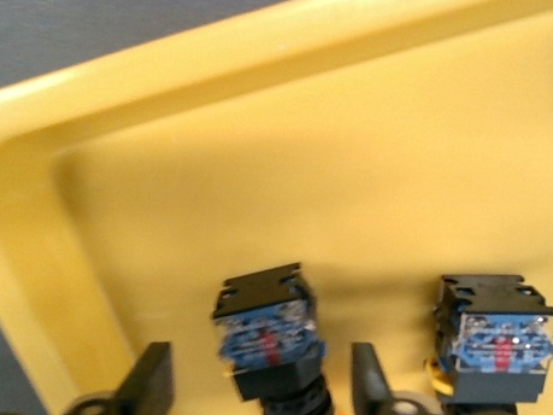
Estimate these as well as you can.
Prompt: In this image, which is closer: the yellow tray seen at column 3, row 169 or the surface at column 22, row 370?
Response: the yellow tray seen at column 3, row 169

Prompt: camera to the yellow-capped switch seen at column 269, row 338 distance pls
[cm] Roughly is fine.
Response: 16 centimeters

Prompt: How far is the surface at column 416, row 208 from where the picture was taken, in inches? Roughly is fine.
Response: 7 inches

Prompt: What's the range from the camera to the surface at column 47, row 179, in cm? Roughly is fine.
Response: 17 centimeters

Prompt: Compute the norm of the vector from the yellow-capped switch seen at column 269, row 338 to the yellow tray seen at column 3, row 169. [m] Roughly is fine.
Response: 0.11 meters

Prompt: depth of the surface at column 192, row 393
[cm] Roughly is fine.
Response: 21 centimeters

